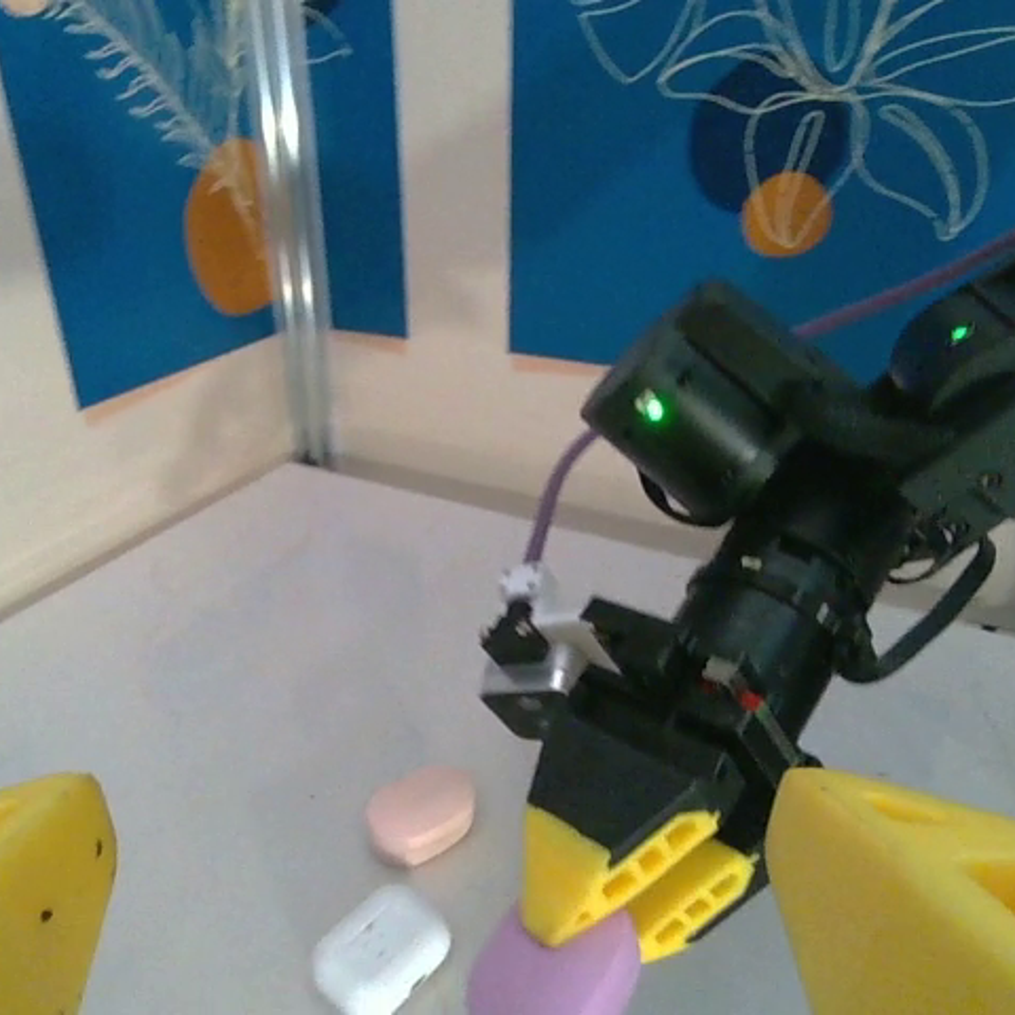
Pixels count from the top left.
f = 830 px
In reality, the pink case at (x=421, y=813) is 5.8 cm wide.
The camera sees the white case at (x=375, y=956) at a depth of 35.5 cm.
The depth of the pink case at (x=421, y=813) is 42.6 cm.
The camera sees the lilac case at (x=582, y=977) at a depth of 23.8 cm.
